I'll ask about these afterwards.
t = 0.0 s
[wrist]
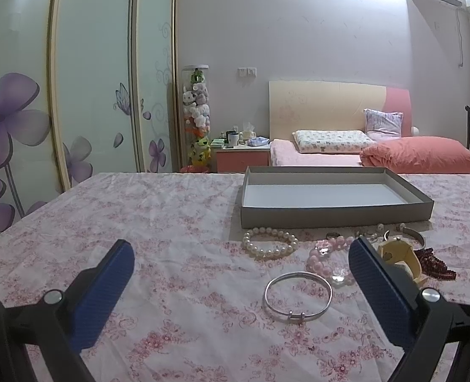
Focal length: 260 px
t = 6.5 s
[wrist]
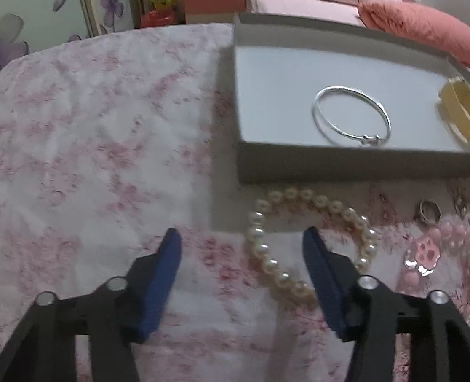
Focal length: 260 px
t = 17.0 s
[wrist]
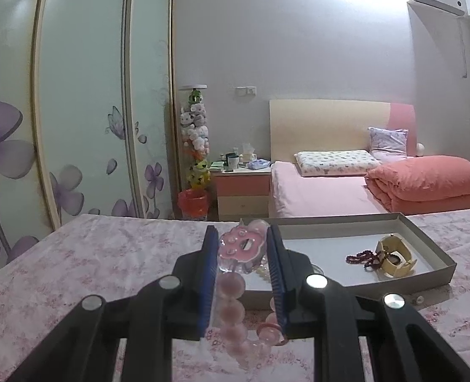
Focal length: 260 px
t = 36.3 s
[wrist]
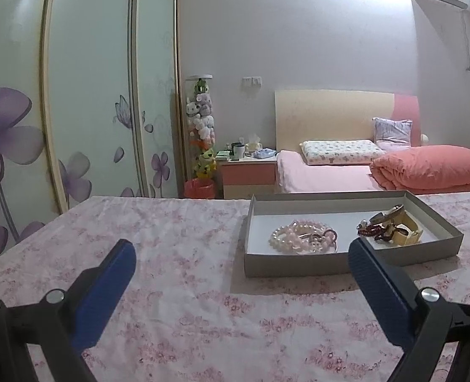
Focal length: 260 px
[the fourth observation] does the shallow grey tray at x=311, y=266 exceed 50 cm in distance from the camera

no

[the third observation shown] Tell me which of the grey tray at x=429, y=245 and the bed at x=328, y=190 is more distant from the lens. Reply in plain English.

Ranking the grey tray at x=429, y=245 and the bed at x=328, y=190 by depth, the farther comes out as the bed.

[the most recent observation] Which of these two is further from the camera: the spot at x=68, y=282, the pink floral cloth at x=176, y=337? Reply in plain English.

Depth comparison of the spot at x=68, y=282 and the pink floral cloth at x=176, y=337: the farther is the spot at x=68, y=282.

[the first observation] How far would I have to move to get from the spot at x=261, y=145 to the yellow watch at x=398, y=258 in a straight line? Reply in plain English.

A string stretched from the spot at x=261, y=145 to the yellow watch at x=398, y=258 would measure 197 cm.

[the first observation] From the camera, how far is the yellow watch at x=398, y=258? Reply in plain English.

Along the camera's viewing axis, the yellow watch at x=398, y=258 is 26 cm out.

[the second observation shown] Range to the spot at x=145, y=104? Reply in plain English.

Seen from the camera, the spot at x=145, y=104 lies at a depth of 20 cm.

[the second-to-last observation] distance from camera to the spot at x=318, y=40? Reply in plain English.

The spot at x=318, y=40 lies at roughly 201 cm from the camera.

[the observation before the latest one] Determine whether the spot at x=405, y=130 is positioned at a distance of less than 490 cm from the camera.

yes

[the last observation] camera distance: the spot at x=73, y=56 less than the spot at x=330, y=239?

no

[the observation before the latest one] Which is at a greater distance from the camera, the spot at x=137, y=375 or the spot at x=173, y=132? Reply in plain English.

Of the spot at x=137, y=375 and the spot at x=173, y=132, the one farther from the camera is the spot at x=173, y=132.

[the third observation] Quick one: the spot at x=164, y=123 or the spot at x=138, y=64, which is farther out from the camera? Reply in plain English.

Of the spot at x=138, y=64 and the spot at x=164, y=123, the more remote from the camera is the spot at x=164, y=123.

